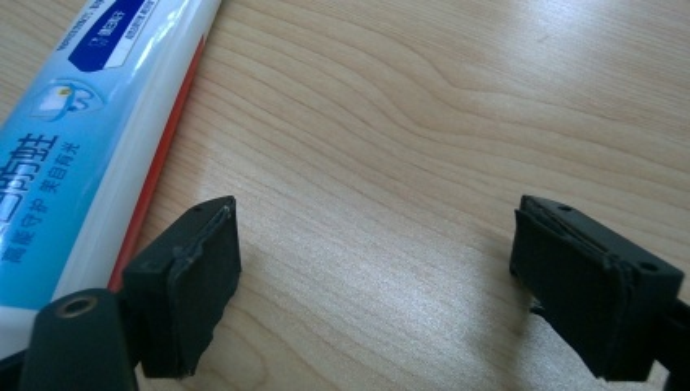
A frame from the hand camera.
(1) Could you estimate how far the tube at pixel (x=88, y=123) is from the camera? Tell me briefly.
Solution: The z-distance from the camera to the tube at pixel (x=88, y=123) is 3.6 in.
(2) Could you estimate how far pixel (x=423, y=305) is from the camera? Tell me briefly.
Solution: The z-distance from the camera to pixel (x=423, y=305) is 3.9 in.
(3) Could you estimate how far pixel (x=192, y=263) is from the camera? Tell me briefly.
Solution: The z-distance from the camera to pixel (x=192, y=263) is 2.5 in.
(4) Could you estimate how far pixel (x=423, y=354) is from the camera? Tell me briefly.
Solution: The z-distance from the camera to pixel (x=423, y=354) is 3.7 in.
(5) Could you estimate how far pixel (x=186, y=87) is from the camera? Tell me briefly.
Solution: The z-distance from the camera to pixel (x=186, y=87) is 5.0 in.
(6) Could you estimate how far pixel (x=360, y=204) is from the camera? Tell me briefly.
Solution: The z-distance from the camera to pixel (x=360, y=204) is 4.5 in.
